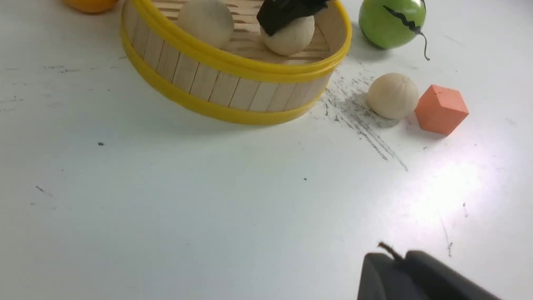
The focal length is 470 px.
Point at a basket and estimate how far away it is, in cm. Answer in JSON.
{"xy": [242, 85], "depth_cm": 40.7}
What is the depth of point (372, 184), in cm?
44.2
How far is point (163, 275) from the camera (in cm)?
32.8
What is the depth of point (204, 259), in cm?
34.4
